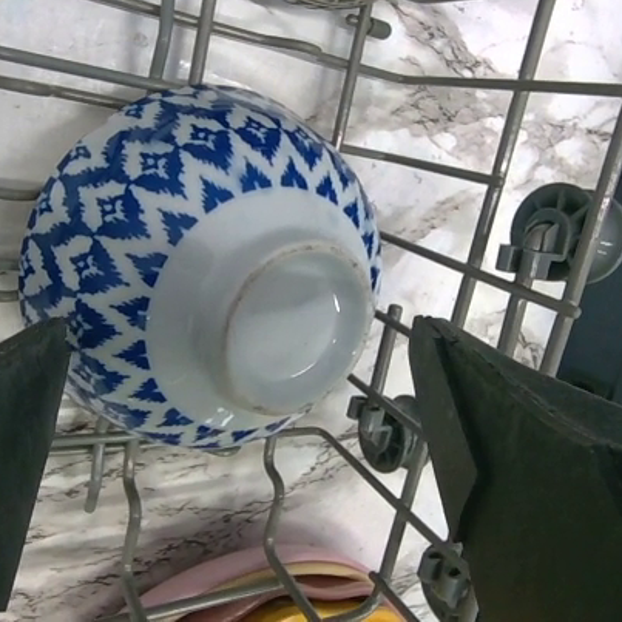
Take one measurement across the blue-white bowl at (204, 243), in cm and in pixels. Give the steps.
True span ≈ 9.5 cm
Edges: (95, 131), (308, 410)
Span in the image = sqrt((308 - 95)^2 + (410 - 131)^2) = 351 px
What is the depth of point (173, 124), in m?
0.153
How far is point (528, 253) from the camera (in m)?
0.174
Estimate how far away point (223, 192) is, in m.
0.148
